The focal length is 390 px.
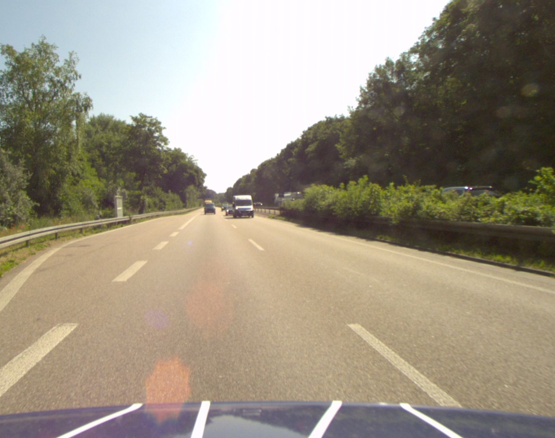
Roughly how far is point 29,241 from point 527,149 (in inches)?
1288

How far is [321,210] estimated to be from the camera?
23296mm

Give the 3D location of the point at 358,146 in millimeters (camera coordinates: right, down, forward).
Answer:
(9055, -8662, 48372)

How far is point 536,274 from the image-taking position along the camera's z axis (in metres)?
8.68

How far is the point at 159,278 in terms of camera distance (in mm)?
8618

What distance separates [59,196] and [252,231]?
12225 mm

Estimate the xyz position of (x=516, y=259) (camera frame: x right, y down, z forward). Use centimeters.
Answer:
(531, 91, 1015)

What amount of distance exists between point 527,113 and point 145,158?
37.0 metres

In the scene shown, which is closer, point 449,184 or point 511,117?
point 511,117

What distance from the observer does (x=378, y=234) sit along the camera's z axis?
1695 cm

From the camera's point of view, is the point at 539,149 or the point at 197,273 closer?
the point at 197,273

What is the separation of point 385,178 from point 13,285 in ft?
173

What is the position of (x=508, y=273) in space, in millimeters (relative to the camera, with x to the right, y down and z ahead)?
(4704, 1121, 9287)

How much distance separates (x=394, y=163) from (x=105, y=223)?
1646 inches

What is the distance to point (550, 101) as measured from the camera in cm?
3041

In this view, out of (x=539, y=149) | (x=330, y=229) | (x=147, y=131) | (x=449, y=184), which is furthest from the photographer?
(x=147, y=131)

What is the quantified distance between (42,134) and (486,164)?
116 ft

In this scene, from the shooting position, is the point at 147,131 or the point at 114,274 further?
the point at 147,131

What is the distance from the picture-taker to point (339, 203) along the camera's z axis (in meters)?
20.3

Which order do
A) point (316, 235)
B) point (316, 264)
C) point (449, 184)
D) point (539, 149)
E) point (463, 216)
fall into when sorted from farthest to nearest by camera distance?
1. point (449, 184)
2. point (539, 149)
3. point (316, 235)
4. point (463, 216)
5. point (316, 264)

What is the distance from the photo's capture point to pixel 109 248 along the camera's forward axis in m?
14.3

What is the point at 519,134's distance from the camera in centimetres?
3311

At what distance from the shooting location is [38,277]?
8.44m
